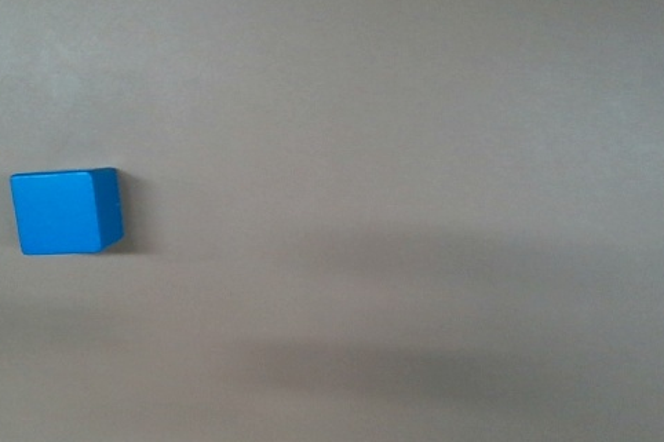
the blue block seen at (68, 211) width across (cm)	6
